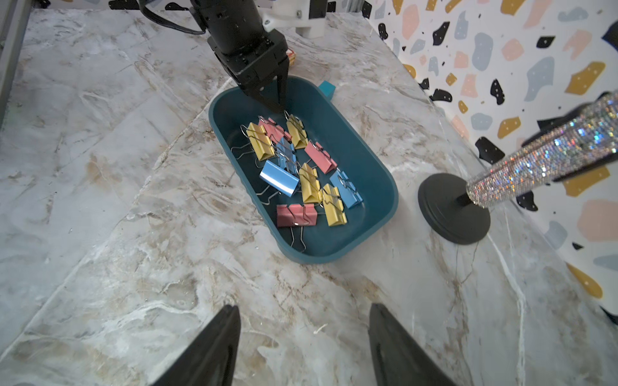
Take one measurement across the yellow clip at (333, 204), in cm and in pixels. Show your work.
True span: about 5.5 cm
Opposite edges: (328, 184), (338, 225)
Apparent span = sqrt((338 - 328)^2 + (225 - 184)^2) = 42 px
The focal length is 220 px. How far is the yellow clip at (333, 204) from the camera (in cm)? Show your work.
Distance = focal length * true span / apparent span = 220 * 5.5 / 42 = 28.8 cm
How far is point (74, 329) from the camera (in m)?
0.202
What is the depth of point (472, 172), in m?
0.398
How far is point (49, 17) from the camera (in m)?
0.382
